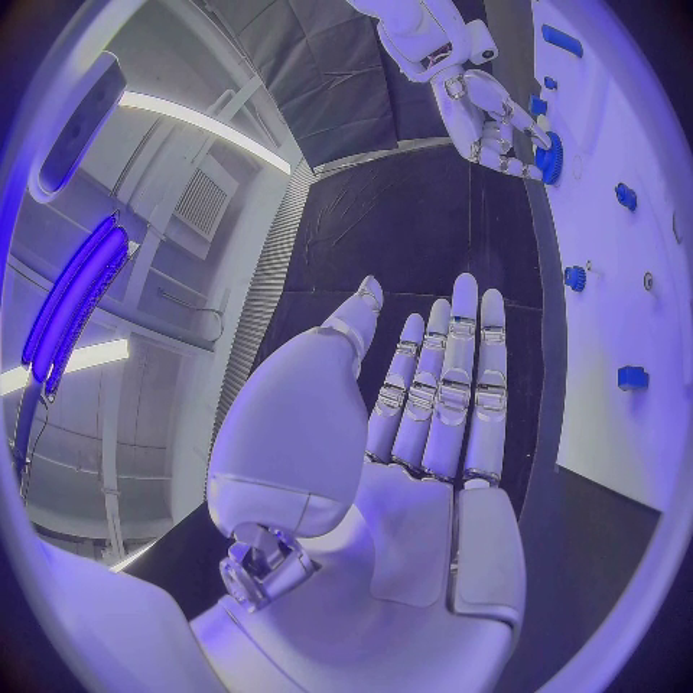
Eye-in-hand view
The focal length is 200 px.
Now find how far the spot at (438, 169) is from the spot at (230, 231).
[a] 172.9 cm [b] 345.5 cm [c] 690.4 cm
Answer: a
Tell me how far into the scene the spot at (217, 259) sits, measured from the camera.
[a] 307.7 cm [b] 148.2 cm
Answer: b
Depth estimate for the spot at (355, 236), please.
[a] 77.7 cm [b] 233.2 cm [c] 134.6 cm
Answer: a
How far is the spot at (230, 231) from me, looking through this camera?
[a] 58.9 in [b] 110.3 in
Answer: a
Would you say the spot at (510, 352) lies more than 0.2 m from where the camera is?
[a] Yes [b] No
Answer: a
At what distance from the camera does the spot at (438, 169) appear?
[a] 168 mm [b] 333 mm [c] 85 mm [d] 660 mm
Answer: d
